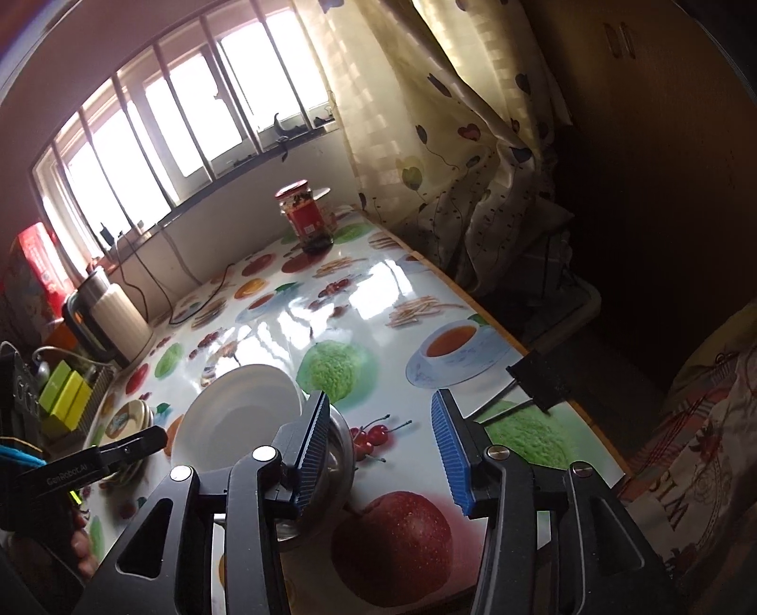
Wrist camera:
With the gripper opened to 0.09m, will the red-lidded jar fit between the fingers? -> yes
